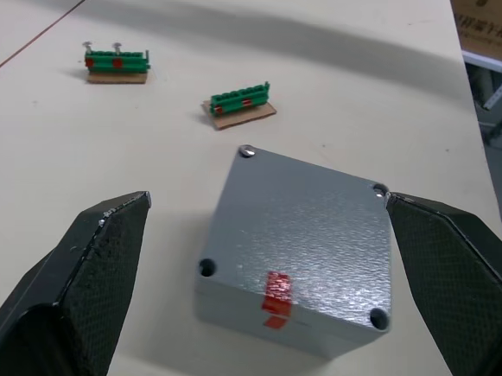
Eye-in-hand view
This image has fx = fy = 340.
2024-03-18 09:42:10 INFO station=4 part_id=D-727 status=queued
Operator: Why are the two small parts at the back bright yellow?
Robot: They're green, not yellow.
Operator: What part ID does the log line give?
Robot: The log line gives the part ID as D-727.
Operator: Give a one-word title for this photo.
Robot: Enclosure
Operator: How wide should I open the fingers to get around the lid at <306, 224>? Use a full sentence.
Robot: To grasp the lid at <306, 224>, the gripper must open about 0.07 m.
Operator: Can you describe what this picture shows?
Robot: A grey box with a piece of red tape sits on a pale surface between two dark gripper fingers, with two small green parts on brown bases behind it.
